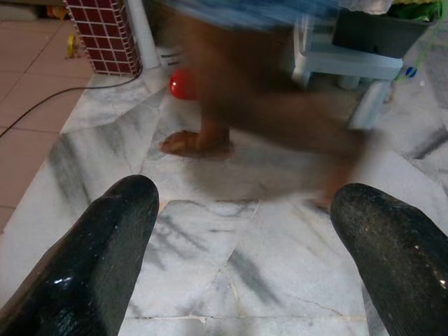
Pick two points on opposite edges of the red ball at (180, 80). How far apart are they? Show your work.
Physical size ≈ 11.8 cm
Edges: (178, 69), (184, 99)
Apparent size = √((184 - 178)² + (99 - 69)²) = 31 px
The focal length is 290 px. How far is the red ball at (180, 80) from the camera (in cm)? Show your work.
Distance = focal length · physical size / apparent size = 290 · 11.8 / 31 = 110.4 cm
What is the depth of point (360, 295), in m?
0.717
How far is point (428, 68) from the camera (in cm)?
120.9
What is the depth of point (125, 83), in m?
1.088
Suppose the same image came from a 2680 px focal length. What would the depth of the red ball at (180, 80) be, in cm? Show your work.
Distance = focal length · physical size / apparent size = 2680 · 11.8 / 31 = 1020.1 cm
